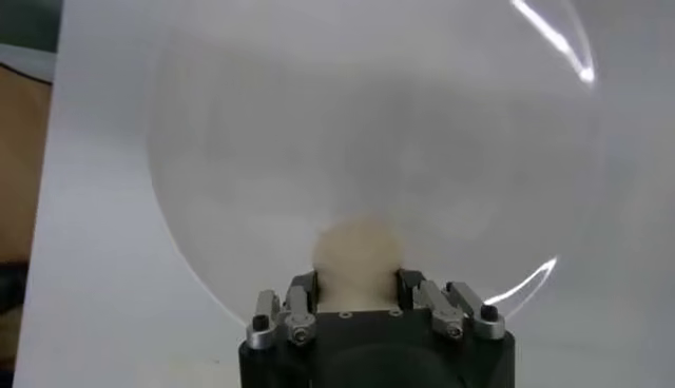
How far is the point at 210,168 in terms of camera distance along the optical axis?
244 mm

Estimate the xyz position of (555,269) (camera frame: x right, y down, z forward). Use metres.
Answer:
(0.168, 0.054, 0.270)

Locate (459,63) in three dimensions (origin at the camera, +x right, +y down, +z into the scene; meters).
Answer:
(0.087, -0.100, 0.253)

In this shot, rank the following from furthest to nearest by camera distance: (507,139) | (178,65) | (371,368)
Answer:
(507,139) > (178,65) > (371,368)

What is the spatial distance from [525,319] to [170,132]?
0.987 ft

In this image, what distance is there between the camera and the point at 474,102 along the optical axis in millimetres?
257

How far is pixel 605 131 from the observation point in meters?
0.269

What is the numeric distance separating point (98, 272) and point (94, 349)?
0.189 feet

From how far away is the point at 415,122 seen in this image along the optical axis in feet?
0.841

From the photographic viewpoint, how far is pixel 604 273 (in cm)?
27.7

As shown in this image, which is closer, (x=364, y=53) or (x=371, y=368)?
(x=371, y=368)

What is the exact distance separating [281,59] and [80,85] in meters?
0.141

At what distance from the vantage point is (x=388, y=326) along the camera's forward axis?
0.154 metres

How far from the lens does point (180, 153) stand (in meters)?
0.240

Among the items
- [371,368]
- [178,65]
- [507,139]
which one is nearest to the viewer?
[371,368]

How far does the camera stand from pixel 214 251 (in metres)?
0.249

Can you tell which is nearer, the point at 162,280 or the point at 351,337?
the point at 351,337

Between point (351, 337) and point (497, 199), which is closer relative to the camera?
point (351, 337)

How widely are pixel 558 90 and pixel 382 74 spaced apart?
131mm

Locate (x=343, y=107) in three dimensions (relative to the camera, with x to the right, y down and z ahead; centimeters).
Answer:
(0.2, -6.8, 25.2)

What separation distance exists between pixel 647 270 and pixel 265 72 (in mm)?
337

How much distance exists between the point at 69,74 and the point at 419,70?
24.6 cm

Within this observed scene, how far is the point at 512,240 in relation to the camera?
0.265m
